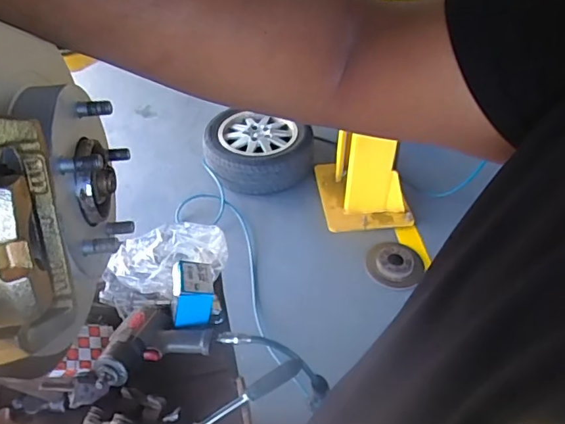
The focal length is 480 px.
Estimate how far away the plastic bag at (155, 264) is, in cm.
96.4
